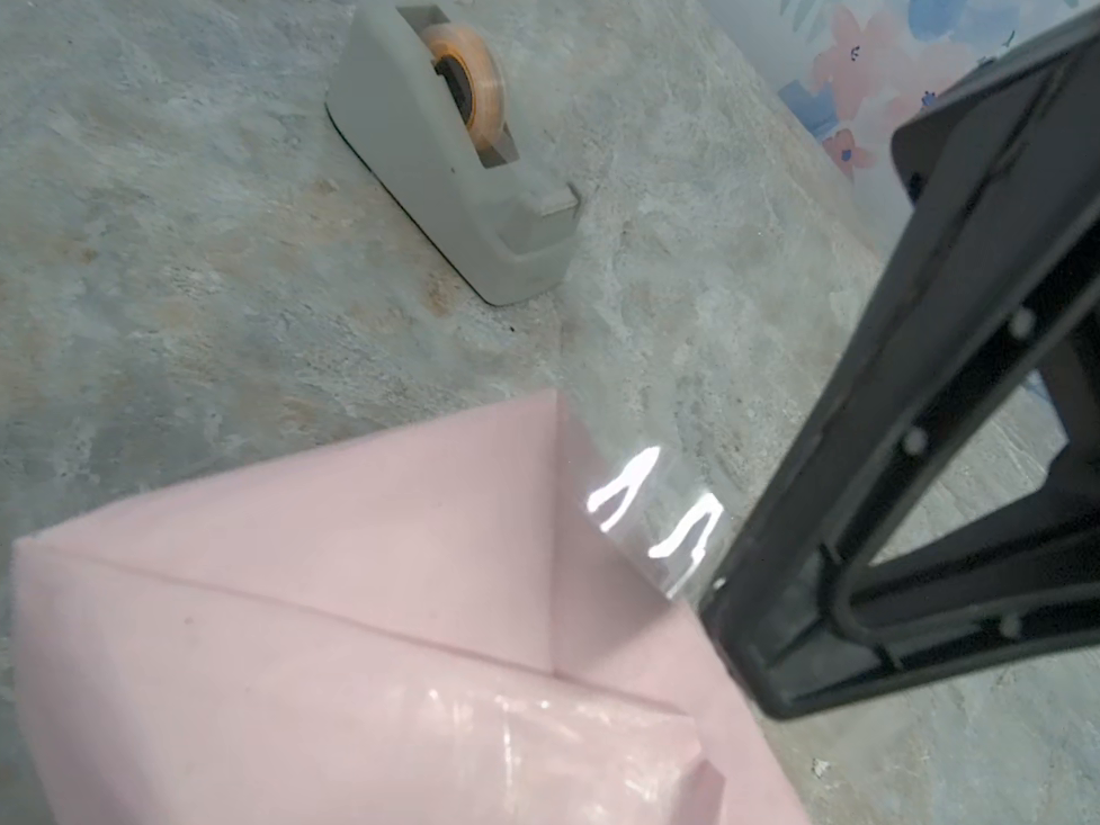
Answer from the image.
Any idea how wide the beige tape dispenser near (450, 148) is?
6.0 centimeters
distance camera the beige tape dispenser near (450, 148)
30.5 centimeters
